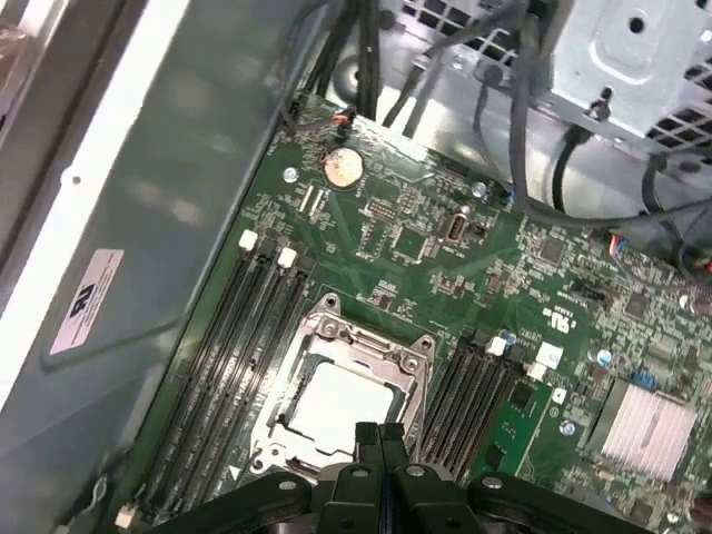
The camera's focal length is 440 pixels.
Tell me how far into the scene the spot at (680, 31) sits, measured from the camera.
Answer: About 15.9 cm.
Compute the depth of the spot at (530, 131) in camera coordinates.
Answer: About 25.4 cm.
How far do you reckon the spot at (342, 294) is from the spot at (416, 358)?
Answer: About 5.1 cm.
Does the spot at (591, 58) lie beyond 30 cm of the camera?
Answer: No.
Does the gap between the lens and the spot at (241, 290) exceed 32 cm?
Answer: No.
